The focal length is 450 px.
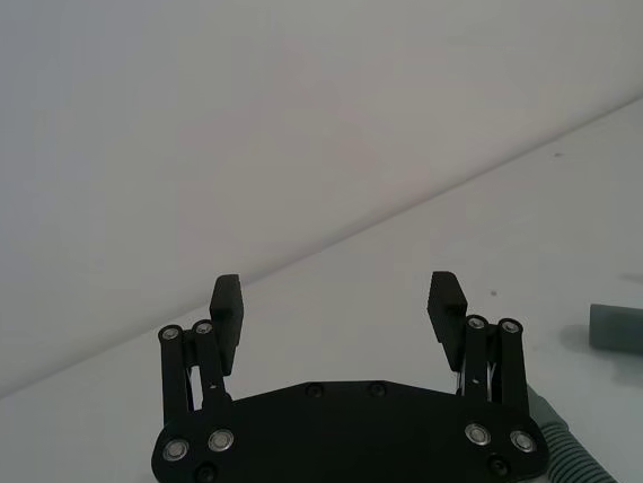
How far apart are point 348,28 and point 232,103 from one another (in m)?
0.12

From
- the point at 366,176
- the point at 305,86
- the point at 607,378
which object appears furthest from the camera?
the point at 366,176

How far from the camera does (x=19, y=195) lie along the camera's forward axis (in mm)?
344

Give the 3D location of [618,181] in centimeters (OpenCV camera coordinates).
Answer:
(30.8, -6.3, 45.6)

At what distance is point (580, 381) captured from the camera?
28.3 cm

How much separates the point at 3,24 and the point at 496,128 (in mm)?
486

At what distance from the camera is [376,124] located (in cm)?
44.3

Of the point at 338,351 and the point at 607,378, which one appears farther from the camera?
the point at 338,351

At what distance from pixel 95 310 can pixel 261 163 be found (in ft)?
0.68

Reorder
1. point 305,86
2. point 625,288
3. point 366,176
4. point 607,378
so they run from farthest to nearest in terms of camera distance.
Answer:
point 366,176, point 305,86, point 625,288, point 607,378

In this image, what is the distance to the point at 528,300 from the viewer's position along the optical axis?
0.35m

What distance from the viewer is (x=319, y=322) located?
0.40m

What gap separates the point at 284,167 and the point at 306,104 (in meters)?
0.06

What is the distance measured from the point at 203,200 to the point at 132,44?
0.459 feet

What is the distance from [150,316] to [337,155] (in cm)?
24.7

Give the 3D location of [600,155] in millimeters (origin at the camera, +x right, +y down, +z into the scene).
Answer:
(324, -100, 510)

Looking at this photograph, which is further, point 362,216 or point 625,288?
point 362,216

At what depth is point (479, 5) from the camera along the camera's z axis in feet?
1.45

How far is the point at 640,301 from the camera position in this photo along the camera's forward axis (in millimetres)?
321

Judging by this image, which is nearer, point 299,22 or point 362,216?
point 299,22

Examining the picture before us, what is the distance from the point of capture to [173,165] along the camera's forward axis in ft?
1.25

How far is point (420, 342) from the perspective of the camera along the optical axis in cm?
34.9

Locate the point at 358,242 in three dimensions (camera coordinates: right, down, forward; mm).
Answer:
(40, 0, 486)
